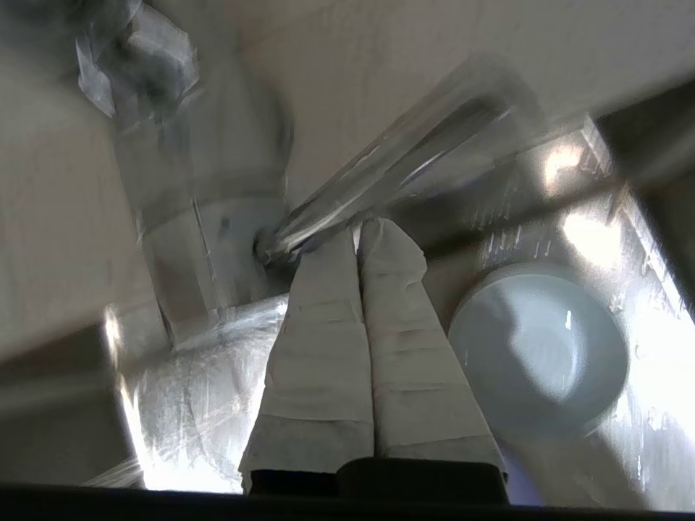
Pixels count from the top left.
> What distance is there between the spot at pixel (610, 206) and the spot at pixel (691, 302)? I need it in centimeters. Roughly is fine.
They're about 9 centimeters apart.
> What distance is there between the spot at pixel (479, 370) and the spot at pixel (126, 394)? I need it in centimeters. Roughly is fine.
They're about 31 centimeters apart.
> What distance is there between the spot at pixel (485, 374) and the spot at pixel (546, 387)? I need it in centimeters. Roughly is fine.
They're about 5 centimeters apart.
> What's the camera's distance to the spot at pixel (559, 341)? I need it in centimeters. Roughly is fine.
37 centimeters.
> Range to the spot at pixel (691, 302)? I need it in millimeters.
I'd say 352 millimeters.
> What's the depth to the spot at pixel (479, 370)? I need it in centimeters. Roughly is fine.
It's about 38 centimeters away.
